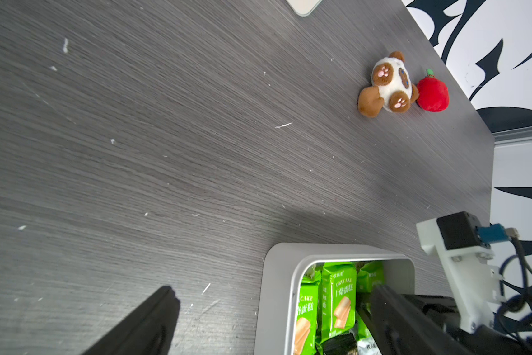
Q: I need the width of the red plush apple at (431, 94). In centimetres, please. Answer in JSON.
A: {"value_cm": 6.9}
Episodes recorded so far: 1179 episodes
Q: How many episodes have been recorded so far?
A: So far, 1179 episodes have been recorded.
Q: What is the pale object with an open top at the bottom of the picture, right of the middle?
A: It is a light-coloured bin holding some packets.
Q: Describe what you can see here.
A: A grey wood-grain surface holds a soft animal toy, a small red fruit-like toy and a container of green snack packets, with dark gripper fingers at the bottom and a robot part on the right.
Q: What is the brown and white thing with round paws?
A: A small stuffed animal.
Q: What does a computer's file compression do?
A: It makes files take up less storage space.
